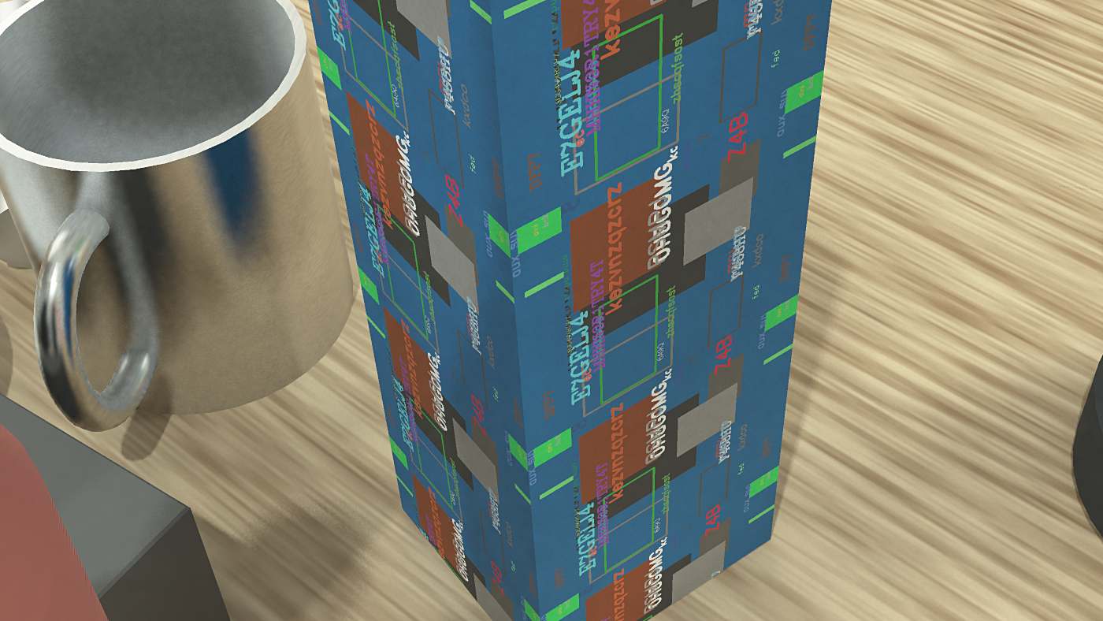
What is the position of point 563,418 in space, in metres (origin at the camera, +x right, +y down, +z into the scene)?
(0.002, 0.022, 0.313)

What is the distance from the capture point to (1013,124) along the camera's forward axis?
0.52 m

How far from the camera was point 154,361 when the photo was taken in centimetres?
42.9

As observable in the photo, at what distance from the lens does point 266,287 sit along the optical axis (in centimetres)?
42.3

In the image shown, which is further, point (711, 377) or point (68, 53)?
point (68, 53)

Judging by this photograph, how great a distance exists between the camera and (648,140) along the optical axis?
275 mm

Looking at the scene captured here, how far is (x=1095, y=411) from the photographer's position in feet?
1.30

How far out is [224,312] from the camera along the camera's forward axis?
420 millimetres

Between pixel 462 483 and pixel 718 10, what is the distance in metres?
0.14

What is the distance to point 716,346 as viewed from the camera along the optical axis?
13.07 inches

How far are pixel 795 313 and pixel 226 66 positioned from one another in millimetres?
204

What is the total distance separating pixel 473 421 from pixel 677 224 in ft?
0.22

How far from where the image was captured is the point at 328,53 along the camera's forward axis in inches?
11.88

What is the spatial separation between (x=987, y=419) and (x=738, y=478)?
9.7 centimetres

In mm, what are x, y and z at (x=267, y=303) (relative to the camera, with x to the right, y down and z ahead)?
(-78, -2, 427)

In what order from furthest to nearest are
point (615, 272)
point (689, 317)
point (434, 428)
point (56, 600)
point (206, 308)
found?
1. point (206, 308)
2. point (434, 428)
3. point (689, 317)
4. point (615, 272)
5. point (56, 600)

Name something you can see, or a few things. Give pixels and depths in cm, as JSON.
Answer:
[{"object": "mug", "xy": [180, 232], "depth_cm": 39.5}]

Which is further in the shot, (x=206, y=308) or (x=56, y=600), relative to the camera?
(x=206, y=308)
